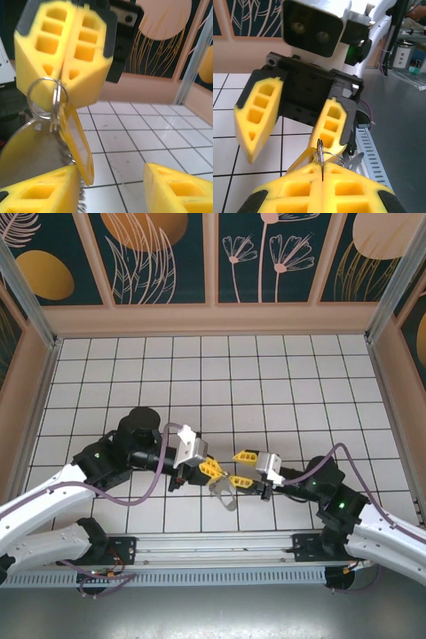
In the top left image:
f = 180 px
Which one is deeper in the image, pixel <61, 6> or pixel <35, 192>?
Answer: Pixel <61, 6>.
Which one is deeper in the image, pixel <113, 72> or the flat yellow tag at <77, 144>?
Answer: Pixel <113, 72>.
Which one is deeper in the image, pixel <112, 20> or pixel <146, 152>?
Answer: Pixel <146, 152>.
